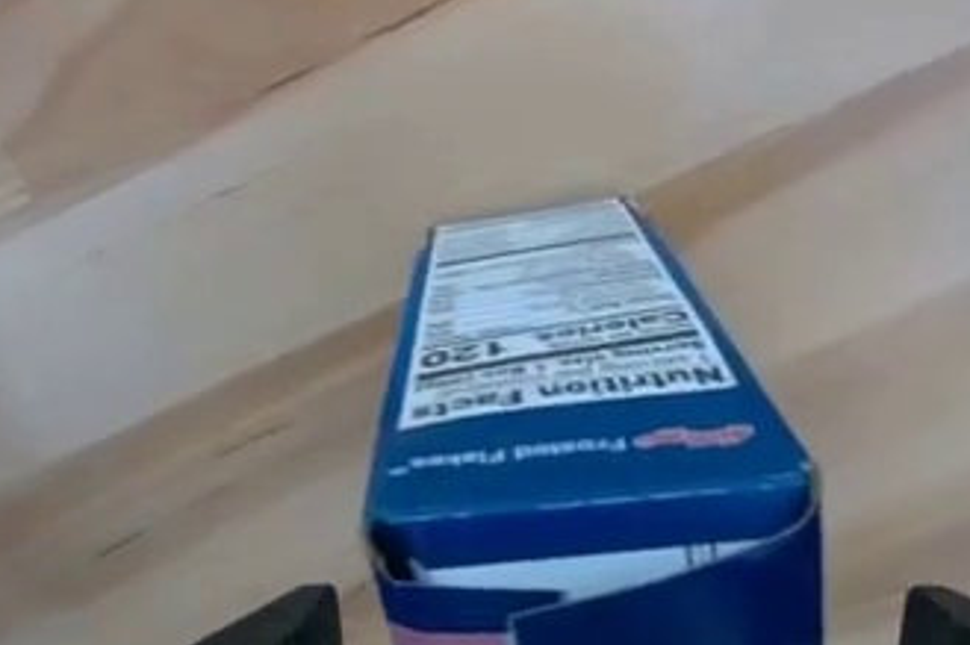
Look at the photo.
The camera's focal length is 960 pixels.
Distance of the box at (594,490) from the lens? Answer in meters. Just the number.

0.085

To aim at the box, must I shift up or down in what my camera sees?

up

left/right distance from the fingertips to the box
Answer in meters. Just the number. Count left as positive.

0.005

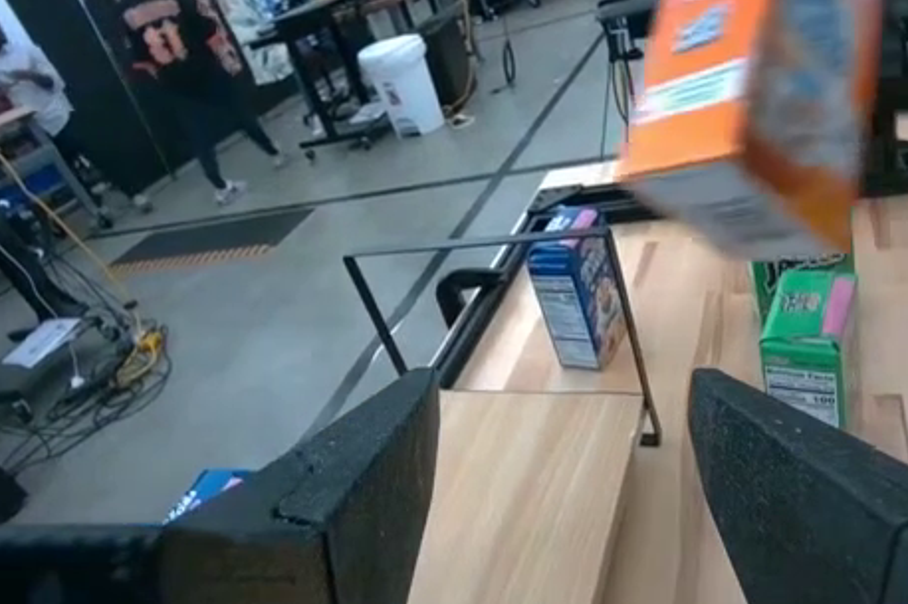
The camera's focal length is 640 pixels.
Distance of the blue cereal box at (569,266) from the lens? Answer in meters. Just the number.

0.496

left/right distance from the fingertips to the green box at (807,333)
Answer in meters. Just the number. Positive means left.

-0.147

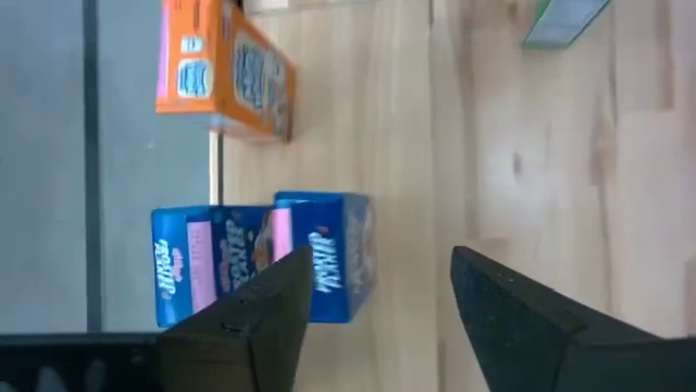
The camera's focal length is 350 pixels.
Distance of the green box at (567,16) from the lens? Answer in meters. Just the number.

0.267

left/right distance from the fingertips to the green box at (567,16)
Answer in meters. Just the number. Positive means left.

-0.155

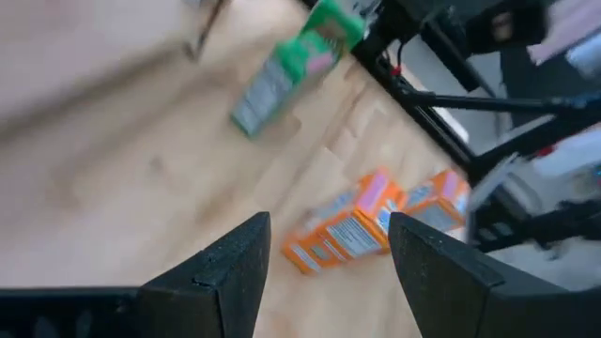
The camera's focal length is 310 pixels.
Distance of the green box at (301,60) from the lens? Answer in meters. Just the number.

0.292

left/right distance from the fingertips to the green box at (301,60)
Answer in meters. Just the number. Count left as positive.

0.012

